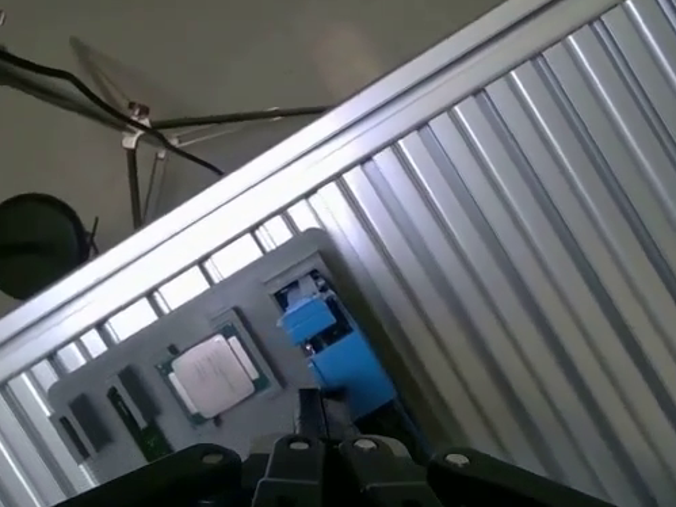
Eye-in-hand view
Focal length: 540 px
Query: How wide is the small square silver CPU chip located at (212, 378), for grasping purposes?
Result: 0.049 m
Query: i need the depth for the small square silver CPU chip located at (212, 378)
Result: 0.325 m
